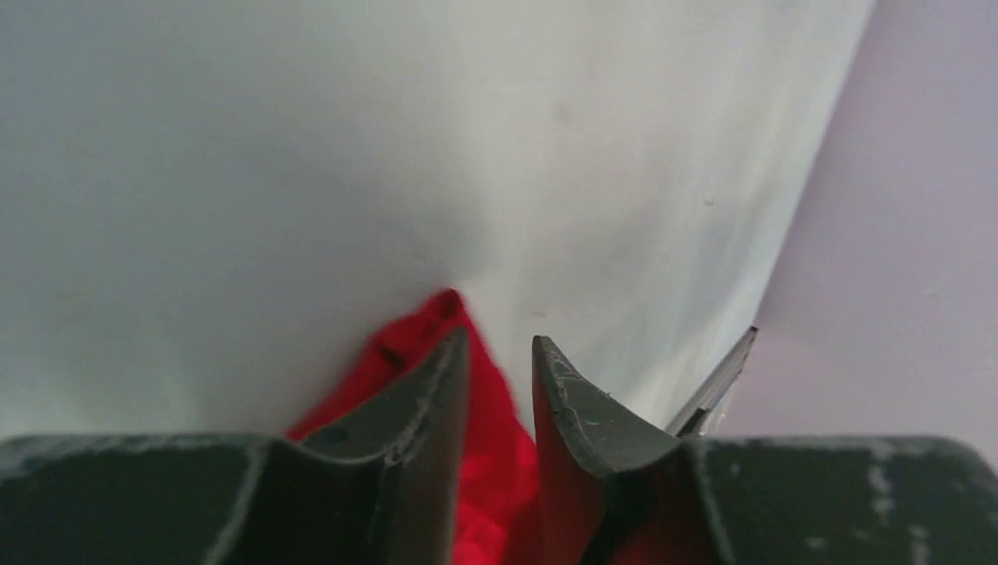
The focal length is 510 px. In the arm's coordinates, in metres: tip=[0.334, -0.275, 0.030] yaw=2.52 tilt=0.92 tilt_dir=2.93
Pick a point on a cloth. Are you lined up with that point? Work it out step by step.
Cloth: at (420, 328)
Spot straight below the gripper: (483, 338)
Error right in the image ≈ -0.017 m
Error up in the image ≈ 0.010 m
Image right, in the arm's axes = (cos(yaw), sin(yaw)) = (cos(2.52), sin(2.52)) = (-0.813, 0.582)
Image up, in the arm's axes = (-sin(yaw), cos(yaw)) = (-0.582, -0.813)
Move = error right * image right + error up * image up = -0.017 * (-0.813, 0.582) + 0.010 * (-0.582, -0.813) = (0.008, -0.018) m
New position = tip + move = (0.334, -0.275) + (0.008, -0.018) = (0.342, -0.293) m
Length of the move = sqrt(0.008^2 + (-0.018)^2) = 0.01970 m
Lined up (within 0.02 m)? 0.01970 < 0.02, so yes
